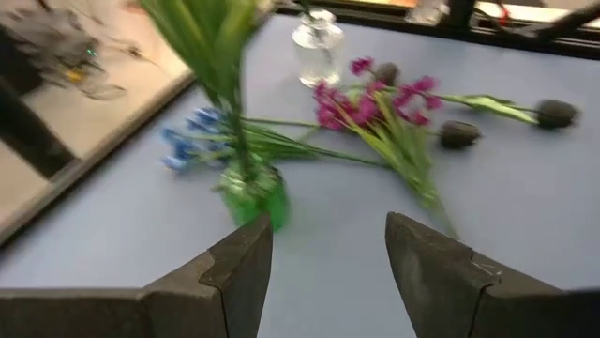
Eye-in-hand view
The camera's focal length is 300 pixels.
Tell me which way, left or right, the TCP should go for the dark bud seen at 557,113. right
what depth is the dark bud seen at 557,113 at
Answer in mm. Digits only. 372
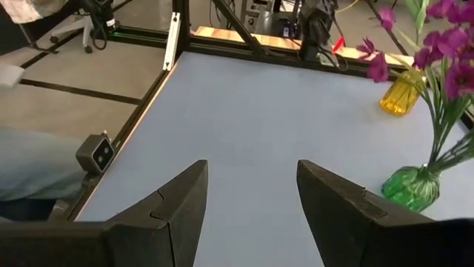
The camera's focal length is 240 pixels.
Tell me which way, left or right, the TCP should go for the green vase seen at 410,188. right
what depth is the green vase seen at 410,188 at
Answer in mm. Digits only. 355
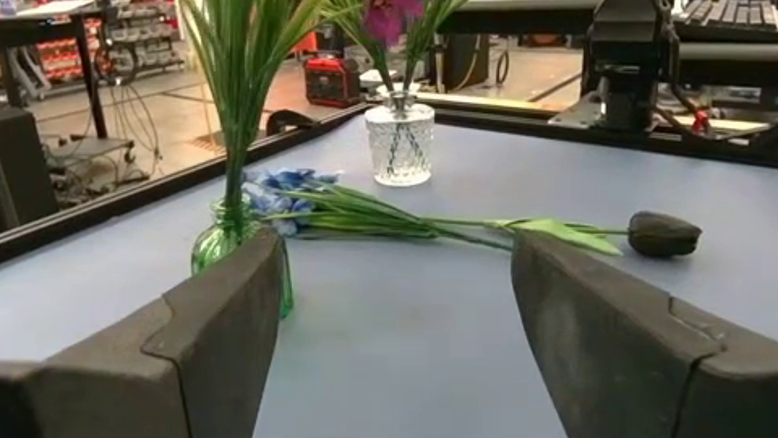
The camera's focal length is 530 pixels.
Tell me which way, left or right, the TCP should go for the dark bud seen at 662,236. right
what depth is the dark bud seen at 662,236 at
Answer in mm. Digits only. 377
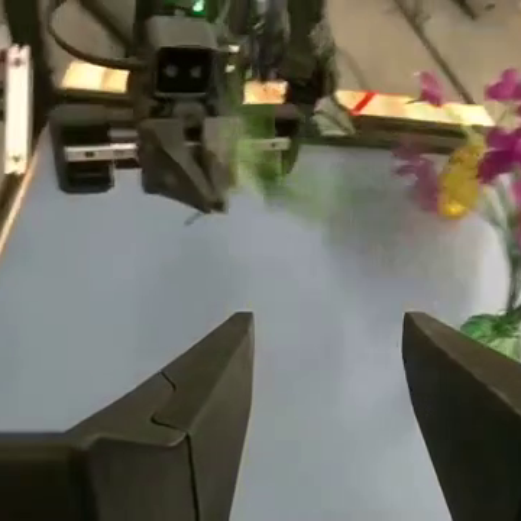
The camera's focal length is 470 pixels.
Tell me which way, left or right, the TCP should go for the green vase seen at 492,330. right
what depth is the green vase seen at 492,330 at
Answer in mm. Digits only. 452
